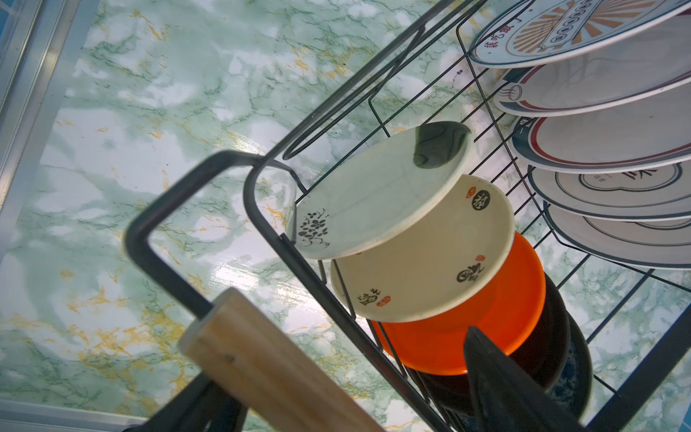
<question>What's the depth to the spot at pixel (152, 131)? Tell me briefly.</question>
<answer>Roughly 216 mm from the viewpoint.</answer>
<question>How far off is the spot at pixel (549, 266) from whoever took this picture? Tell me briefly.</question>
<answer>I'd say 363 mm.</answer>
<question>Estimate, in the real 3D scene, the distance from the spot at pixel (549, 266) to the spot at pixel (267, 270). Tell me briefly.</question>
<answer>It's about 398 mm.</answer>
